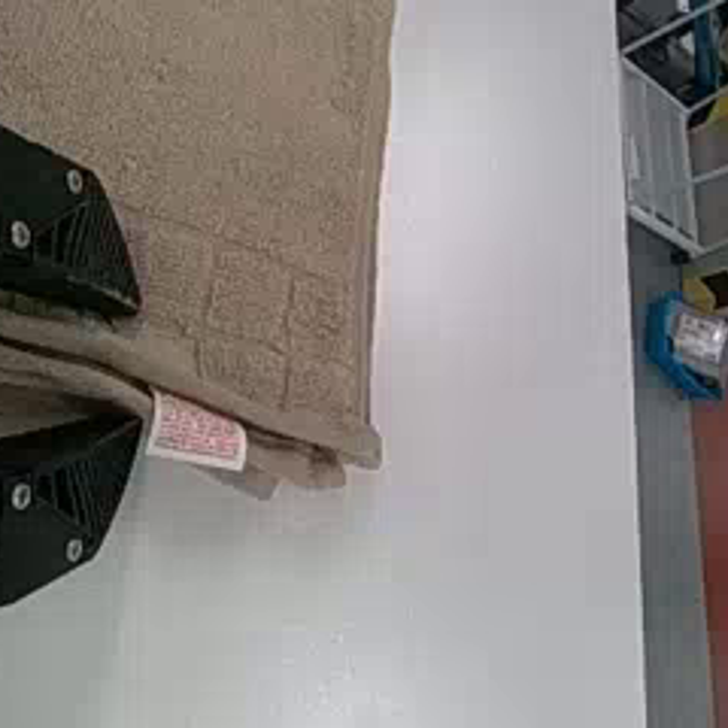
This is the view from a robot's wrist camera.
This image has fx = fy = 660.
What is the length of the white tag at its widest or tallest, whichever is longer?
3cm

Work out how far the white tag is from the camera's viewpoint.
19cm

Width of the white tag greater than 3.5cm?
no

